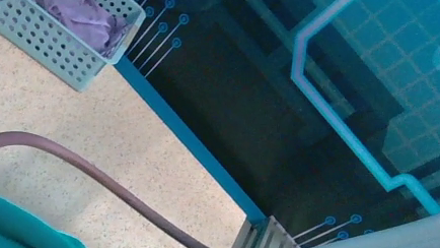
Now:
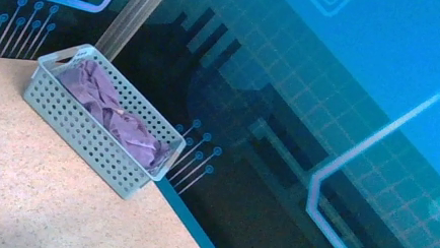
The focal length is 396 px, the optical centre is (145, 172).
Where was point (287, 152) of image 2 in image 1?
[266, 10]
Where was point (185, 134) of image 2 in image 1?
[143, 3]
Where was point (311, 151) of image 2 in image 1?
[295, 5]
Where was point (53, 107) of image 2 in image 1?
out of view
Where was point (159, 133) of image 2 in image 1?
[113, 6]
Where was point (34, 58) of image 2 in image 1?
out of view
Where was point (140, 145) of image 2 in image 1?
[89, 23]
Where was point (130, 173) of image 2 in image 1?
[79, 59]
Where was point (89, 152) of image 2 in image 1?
[26, 40]
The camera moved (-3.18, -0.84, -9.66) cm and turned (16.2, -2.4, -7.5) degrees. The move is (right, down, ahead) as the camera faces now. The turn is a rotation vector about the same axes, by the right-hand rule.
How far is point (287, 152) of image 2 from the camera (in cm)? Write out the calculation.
Match in image 1: (266, 10)
Lens distortion: small
Without the rotation = (266, 10) rotated by (-16.2, 2.4, 7.5) degrees = (288, 145)
Shift in y = 145 - 152 = -7 px, too small to triangulate
Estimated depth ≈ 74.0 cm
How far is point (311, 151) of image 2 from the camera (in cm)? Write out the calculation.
Match in image 1: (295, 5)
Lens distortion: small
Without the rotation = (295, 5) rotated by (-16.2, 2.4, 7.5) degrees = (316, 144)
Shift in y = 144 - 151 = -7 px, too small to triangulate
Estimated depth ≈ 71.6 cm
